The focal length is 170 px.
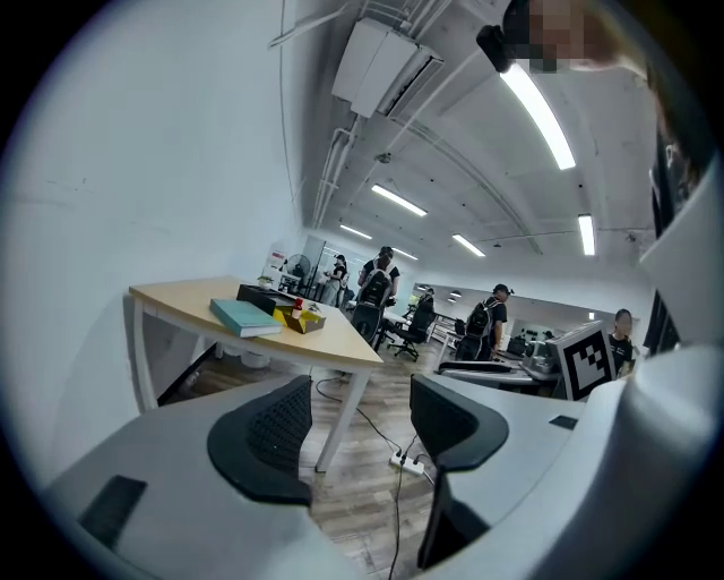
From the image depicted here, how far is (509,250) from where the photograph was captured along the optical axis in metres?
4.260

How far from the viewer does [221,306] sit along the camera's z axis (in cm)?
49.7

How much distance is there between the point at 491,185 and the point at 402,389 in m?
3.655

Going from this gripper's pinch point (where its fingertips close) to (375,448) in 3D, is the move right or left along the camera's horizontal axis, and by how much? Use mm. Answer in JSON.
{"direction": "right", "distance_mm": 77}

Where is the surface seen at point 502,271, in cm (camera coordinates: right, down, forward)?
(419.5, -55.7, 426.6)

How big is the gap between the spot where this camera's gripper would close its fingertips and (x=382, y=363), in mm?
592

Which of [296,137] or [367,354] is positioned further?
[296,137]

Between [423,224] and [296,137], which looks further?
[423,224]

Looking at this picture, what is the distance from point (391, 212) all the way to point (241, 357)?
5.404m

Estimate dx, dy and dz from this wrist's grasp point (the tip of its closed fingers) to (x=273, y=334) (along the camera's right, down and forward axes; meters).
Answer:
(-0.321, 0.104, 0.437)

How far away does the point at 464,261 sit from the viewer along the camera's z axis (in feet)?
17.364

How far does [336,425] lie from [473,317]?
2.101m

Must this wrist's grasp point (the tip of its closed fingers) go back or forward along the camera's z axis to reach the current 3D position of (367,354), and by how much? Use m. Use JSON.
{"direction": "forward", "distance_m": 0.579}

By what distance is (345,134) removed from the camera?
190.3 centimetres

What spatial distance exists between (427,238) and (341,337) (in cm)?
591.3

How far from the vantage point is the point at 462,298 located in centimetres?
513.9

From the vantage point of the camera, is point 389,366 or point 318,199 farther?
point 318,199

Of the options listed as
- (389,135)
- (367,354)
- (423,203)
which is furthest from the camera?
(423,203)

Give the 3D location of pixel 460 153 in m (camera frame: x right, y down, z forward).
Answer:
(1.564, -2.177, 2.067)

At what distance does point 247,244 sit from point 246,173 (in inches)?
30.61

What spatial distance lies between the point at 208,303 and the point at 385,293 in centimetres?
162.1

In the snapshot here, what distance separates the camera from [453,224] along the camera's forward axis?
15.098 feet

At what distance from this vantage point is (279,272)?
278.4 centimetres

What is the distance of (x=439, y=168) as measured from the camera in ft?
9.091

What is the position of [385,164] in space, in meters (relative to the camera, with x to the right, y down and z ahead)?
(0.492, -2.758, 3.255)

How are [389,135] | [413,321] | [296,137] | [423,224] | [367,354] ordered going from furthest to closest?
1. [423,224]
2. [413,321]
3. [389,135]
4. [296,137]
5. [367,354]

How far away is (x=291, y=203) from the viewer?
2.931 m
